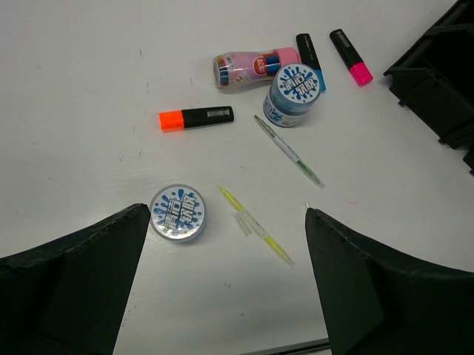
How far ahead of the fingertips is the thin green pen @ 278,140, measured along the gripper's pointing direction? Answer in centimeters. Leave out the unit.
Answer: 23.2
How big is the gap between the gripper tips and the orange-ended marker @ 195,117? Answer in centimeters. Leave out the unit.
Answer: 28.0
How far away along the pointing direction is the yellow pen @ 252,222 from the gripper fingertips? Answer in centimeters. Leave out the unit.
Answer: 12.3
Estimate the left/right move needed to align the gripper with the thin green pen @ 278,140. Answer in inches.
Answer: 2.6 to the right
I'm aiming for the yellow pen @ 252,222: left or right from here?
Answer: right
